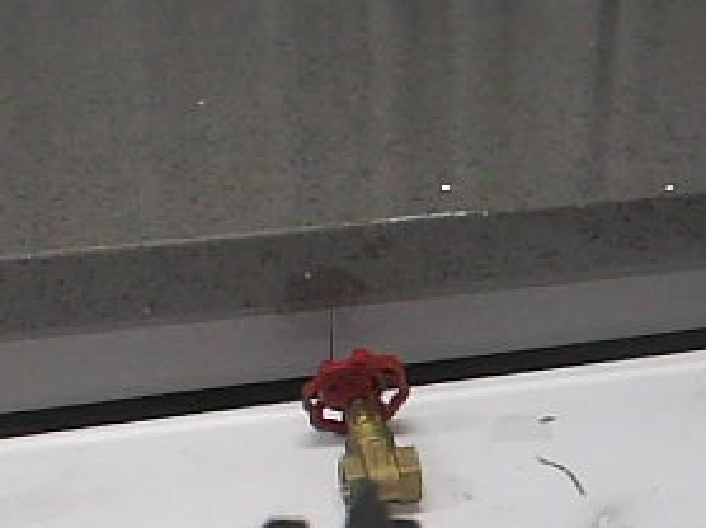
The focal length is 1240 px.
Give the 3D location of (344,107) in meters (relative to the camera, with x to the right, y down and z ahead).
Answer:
(-0.005, -0.092, 0.740)

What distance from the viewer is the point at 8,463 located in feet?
1.917

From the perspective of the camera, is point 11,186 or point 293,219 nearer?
point 293,219

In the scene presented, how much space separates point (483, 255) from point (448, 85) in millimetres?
194

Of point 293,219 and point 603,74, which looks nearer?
point 293,219

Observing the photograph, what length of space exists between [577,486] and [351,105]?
28.7 cm

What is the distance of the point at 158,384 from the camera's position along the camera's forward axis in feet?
2.024

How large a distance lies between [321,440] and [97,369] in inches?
4.53

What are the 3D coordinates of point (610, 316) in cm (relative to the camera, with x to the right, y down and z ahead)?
(13.5, 2.7, 65.1)

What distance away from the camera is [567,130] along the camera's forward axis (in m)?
0.697

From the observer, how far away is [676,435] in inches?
23.40

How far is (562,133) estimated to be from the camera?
2.274 feet

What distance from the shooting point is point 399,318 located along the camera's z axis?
0.626m

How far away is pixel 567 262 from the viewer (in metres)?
0.623

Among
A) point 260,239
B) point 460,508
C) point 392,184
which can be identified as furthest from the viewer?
point 392,184

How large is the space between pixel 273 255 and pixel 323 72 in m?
0.241

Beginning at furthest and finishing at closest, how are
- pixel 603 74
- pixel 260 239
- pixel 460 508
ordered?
pixel 603 74 → pixel 260 239 → pixel 460 508

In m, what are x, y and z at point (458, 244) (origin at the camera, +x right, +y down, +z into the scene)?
(0.051, -0.009, 0.607)

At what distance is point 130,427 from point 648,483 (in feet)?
0.818

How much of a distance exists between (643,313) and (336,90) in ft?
0.785

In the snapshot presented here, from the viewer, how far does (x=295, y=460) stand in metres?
0.582

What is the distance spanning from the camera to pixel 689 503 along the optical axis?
1.792 feet
